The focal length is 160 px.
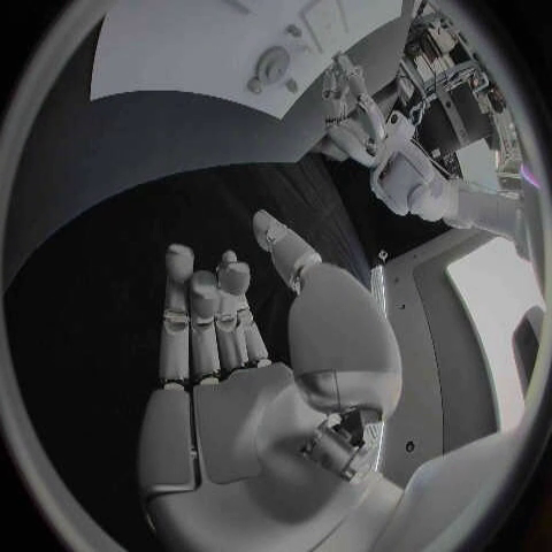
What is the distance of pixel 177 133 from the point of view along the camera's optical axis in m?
0.182

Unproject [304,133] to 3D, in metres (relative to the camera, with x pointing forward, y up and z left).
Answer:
(0.502, 0.441, -0.128)

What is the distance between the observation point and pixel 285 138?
45.7 centimetres

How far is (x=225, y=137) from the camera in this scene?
0.275m

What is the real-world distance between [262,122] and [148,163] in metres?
0.266

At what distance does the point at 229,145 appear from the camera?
12.22 inches

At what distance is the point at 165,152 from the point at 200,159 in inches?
3.91

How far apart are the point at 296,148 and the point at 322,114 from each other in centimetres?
18.9

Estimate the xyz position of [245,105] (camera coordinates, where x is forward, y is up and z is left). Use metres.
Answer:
(0.224, 0.258, 0.049)

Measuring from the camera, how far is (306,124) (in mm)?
443

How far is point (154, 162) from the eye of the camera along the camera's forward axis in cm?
19.0

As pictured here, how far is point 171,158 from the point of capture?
21.5 cm

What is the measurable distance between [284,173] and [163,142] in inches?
64.55

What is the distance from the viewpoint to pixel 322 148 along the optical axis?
38.27 inches

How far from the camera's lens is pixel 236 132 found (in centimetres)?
28.3

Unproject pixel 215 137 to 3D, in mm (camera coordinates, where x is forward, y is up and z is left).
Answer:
(255, 223, 113)
